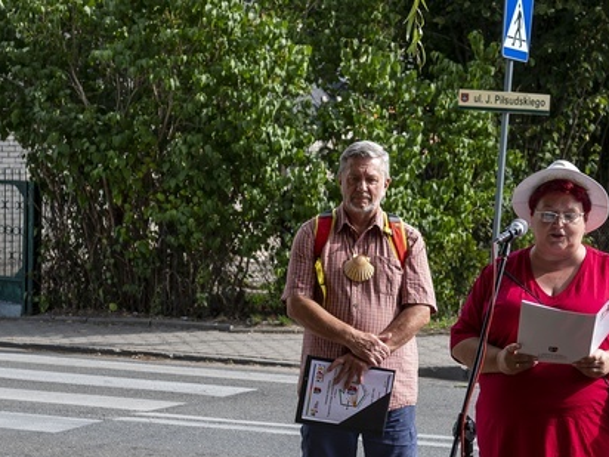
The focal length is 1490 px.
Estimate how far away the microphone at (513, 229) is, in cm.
461.3
